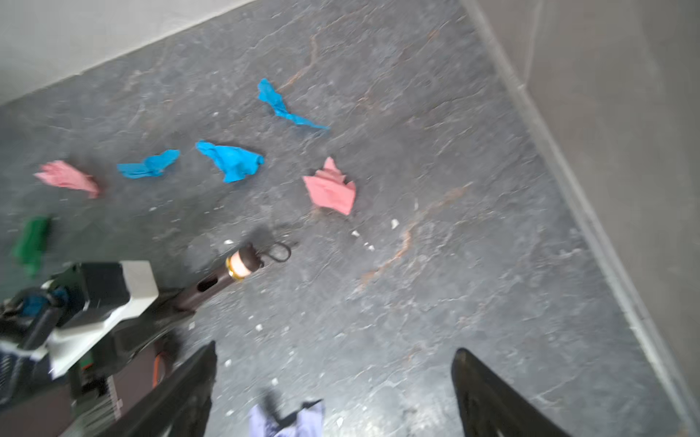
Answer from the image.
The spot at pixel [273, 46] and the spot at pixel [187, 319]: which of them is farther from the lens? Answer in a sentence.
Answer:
The farther one is the spot at pixel [273, 46].
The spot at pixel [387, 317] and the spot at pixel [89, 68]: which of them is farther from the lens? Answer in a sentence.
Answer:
The farther one is the spot at pixel [89, 68].
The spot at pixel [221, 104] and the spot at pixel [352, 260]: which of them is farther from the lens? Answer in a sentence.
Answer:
The farther one is the spot at pixel [221, 104].
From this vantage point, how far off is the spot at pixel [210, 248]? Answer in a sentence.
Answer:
The depth is 311 mm.
